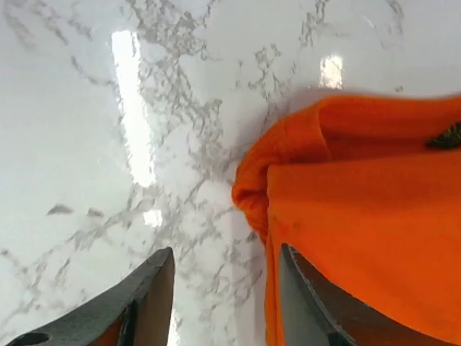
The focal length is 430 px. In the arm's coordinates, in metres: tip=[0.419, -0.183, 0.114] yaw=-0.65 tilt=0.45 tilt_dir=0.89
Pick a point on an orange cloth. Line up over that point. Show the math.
Orange cloth: pixel (449, 240)
Going straight down, the gripper lands at: (224, 167)
Offset right in the picture ~ 0.122 m
Offset up in the picture ~ -0.037 m
Picture right, in the arm's axes = (cos(yaw), sin(yaw)) = (cos(-0.65), sin(-0.65)) = (0.796, -0.605)
Picture up, in the arm's axes = (-sin(yaw), cos(yaw)) = (0.605, 0.796)
Move = offset right * picture right + offset up * picture up = 0.122 * (0.796, -0.605) + (-0.037) * (0.605, 0.796) = (0.075, -0.103) m
New position = tip + move = (0.419, -0.183) + (0.075, -0.103) = (0.494, -0.286) m
Length of the move = sqrt(0.075**2 + (-0.103)**2) = 0.127 m
Lined up already (within 0.02 m)? 0.127 >= 0.02, so no
